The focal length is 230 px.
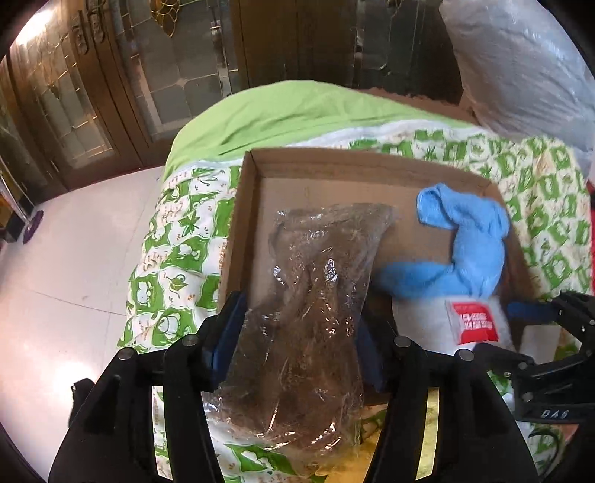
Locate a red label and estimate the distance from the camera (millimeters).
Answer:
(470, 321), 139 millimeters

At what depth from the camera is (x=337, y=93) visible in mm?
258

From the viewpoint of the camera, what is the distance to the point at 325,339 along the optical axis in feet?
0.375

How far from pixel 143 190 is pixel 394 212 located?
3.730ft

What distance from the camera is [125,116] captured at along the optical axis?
759 mm

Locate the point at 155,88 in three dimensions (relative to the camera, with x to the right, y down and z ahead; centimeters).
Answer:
(-61.4, -68.3, 70.1)

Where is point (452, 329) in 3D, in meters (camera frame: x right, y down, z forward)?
(0.125, 0.068, 0.140)

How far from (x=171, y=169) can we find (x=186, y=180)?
7.2 centimetres

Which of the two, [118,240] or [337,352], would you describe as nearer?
[337,352]

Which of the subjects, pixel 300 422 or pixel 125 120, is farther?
pixel 125 120

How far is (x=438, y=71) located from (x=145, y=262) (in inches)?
47.34

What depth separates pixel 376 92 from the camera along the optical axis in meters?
0.448

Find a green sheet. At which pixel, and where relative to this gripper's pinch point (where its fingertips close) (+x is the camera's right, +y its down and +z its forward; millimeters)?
(283, 112), offset (-14, -203, 129)

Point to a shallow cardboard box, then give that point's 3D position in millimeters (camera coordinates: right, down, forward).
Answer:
[257,175], at (-37, -67, 219)

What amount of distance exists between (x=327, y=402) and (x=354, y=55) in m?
1.022

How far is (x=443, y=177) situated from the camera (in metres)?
0.214

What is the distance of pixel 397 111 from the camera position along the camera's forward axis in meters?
0.256

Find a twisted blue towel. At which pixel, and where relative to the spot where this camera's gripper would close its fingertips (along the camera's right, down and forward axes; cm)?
(472, 245), offset (16.6, -3.2, 3.5)

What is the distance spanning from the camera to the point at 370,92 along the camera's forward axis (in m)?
0.448

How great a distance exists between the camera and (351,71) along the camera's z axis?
2.364 feet

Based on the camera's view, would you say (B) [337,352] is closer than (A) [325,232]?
Yes
